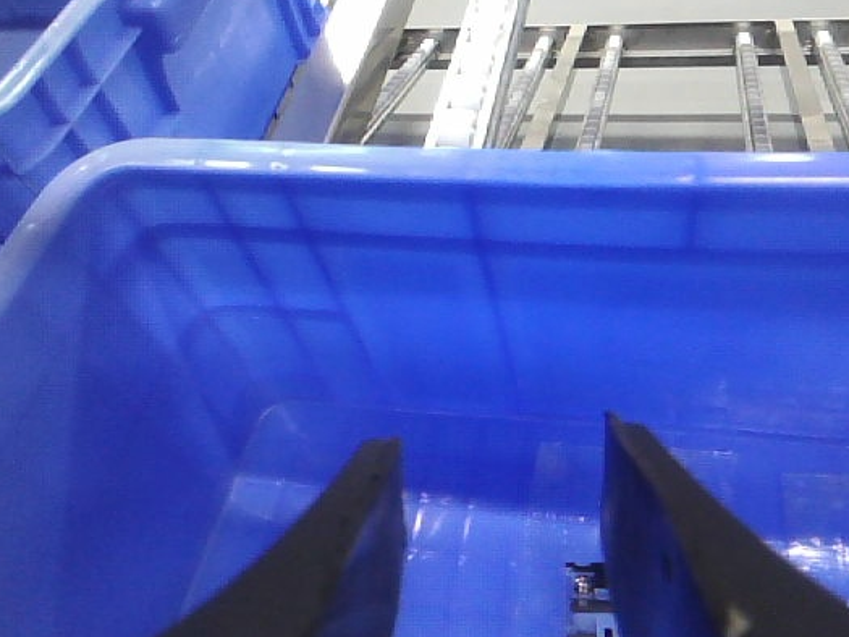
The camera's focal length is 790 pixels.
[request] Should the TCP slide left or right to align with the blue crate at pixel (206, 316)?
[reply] Left
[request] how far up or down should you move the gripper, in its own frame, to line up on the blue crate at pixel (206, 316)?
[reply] 5.9 centimeters down
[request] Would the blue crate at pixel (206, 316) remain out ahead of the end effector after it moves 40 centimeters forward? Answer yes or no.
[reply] No
